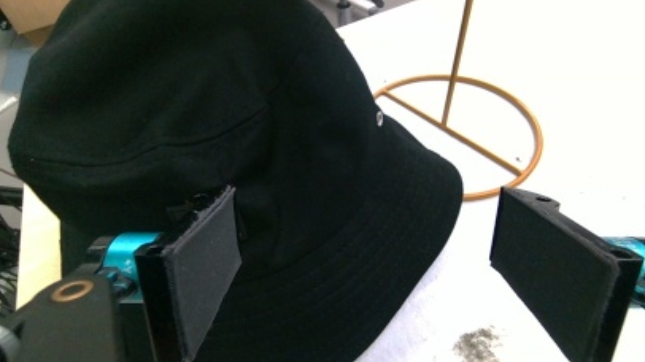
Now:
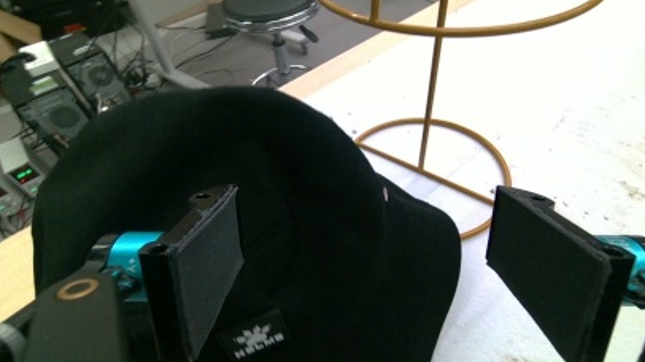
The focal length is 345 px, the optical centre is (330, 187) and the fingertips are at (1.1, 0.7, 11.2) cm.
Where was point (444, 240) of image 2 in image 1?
[442, 189]
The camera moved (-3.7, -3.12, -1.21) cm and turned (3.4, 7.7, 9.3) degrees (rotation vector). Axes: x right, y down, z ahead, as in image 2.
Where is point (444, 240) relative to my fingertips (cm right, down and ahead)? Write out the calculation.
Same point in image 1: (442, 189)
Lens distortion: small
Without the rotation = (442, 189) rotated by (-3.4, -7.7, -9.3) degrees = (393, 195)
Disparity in x = 393 − 444 = -51 px
Pixels from centre = 393 − 330 = 63 px
Depth = (focal length × move right − pixels from centre × move ahead) / disparity = (345 × (-3.7) − 63 × (-1.21)) / (-51) = (-1276.5 − (-76.23)) / (-51) = -1200.27 / (-51) = 23.5 cm
Right of the camera = (x − centre x) × depth / focal length = (444 − 330) × 23.5 / 345 = 7.8 cm
Down from the camera = (y − centre y) × depth / focal length = (240 − 187) × 23.5 / 345 = 3.6 cm
Offset = (right, down, depth) − fingertips = (7.8, 3.6, 23.5) − (1.1, 0.7, 11.2) = (6.7, 2.9, 12.3) cm
Between the fingers? no
